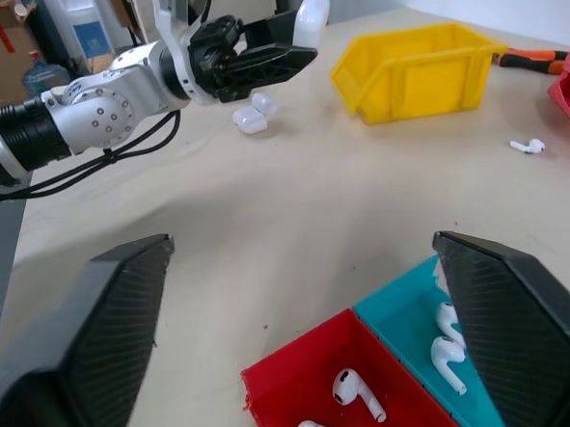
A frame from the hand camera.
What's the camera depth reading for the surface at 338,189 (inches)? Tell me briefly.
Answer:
Roughly 14.9 in from the viewpoint.
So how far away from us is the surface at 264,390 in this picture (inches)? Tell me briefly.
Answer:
Maybe 8.7 in.
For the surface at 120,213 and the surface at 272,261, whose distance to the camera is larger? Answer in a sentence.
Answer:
I'd go with the surface at 120,213.
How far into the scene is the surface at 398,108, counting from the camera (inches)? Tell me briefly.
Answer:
Somewhere near 18.4 in.
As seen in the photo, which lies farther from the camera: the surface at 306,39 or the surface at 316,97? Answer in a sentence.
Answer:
The surface at 316,97 is more distant.
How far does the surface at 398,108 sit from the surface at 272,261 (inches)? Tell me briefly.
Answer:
Straight line: 10.7 in.
